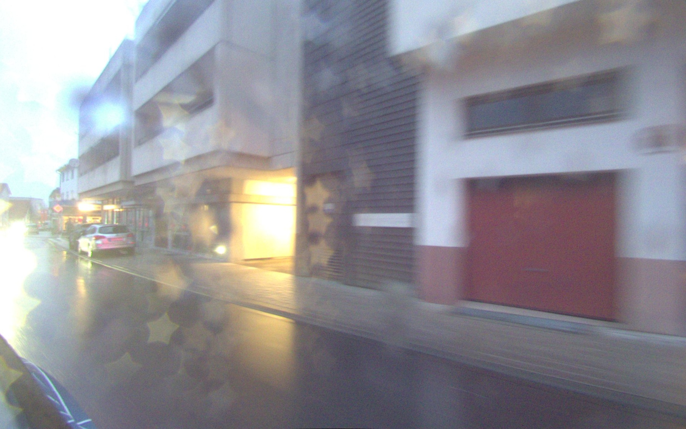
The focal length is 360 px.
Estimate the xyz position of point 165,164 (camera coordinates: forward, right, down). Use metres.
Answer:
(13.37, -6.46, -1.77)

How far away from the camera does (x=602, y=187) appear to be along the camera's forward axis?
517 centimetres

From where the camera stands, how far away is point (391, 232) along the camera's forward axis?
24.7 ft

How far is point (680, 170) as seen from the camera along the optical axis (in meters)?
4.50

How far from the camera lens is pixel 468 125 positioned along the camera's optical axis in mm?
6158

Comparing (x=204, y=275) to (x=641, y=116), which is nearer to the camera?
(x=641, y=116)

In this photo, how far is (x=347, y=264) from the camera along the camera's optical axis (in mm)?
8418

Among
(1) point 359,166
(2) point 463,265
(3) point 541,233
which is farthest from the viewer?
(1) point 359,166

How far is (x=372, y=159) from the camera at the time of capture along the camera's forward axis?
7.89 meters

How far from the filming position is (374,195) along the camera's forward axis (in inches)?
309

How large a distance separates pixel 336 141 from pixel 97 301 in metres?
13.5

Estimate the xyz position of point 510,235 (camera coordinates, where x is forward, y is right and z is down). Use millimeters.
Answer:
(5980, 2897, 353)

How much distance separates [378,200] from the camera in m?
7.74

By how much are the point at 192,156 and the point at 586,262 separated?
1066 centimetres

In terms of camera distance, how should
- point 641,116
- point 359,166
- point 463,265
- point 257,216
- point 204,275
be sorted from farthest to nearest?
point 257,216, point 204,275, point 359,166, point 463,265, point 641,116

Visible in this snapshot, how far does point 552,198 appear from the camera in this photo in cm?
557

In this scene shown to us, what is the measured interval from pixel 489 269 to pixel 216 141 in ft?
25.5

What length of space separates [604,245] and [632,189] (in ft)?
2.76

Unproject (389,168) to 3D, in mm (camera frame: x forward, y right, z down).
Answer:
(7545, 1092, -914)

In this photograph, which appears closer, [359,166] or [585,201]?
[585,201]

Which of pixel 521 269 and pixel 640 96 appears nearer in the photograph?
pixel 640 96

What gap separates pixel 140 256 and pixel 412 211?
48.4 feet

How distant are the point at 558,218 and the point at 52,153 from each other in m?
45.4
